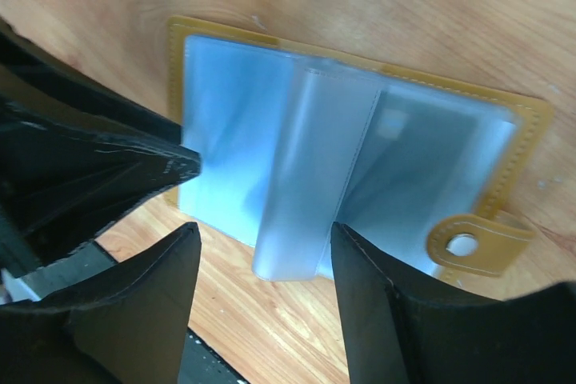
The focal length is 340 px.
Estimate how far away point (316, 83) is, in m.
0.12
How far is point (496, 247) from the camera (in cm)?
13.3
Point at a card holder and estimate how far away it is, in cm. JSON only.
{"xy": [332, 139], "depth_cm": 13.2}
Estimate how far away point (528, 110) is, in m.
0.12
